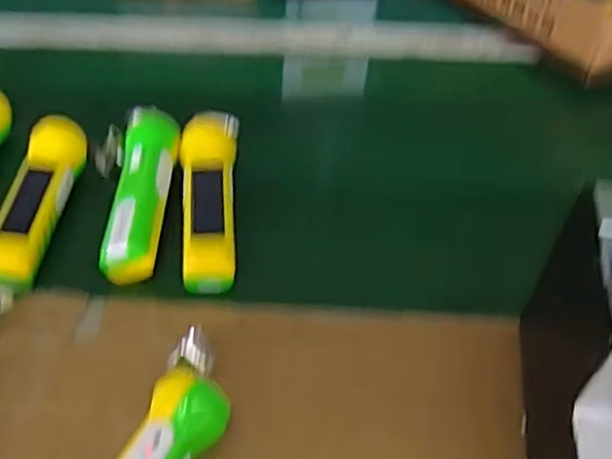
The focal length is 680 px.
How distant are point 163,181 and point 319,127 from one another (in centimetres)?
47.0

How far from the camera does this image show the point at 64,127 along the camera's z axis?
63.0 centimetres

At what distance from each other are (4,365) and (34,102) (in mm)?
593

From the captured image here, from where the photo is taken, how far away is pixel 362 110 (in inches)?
41.21

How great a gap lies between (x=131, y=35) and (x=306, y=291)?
524 mm

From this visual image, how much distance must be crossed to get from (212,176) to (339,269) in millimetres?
141

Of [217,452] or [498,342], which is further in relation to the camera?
[498,342]

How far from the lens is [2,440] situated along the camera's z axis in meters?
0.440

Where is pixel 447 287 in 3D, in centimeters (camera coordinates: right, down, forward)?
(11.1, 4.7, 55.4)

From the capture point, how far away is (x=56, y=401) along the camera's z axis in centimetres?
46.3

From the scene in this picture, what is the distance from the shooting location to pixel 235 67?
3.197ft

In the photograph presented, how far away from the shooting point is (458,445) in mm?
459

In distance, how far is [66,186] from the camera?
1.986 ft

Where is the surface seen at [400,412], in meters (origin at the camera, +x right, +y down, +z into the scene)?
(0.066, 0.129, 0.478)

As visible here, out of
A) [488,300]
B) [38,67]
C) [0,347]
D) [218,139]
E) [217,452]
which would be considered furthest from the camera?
[38,67]

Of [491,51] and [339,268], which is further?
[491,51]

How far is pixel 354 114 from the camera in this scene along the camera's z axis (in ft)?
3.410

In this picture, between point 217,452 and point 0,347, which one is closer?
point 217,452

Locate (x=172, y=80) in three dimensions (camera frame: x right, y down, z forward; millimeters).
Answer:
(-189, -208, 976)

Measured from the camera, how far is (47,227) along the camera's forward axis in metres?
0.563

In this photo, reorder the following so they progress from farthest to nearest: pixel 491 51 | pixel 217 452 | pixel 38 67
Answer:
pixel 38 67
pixel 491 51
pixel 217 452

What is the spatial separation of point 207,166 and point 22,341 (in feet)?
0.727

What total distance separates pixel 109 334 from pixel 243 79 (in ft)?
1.857
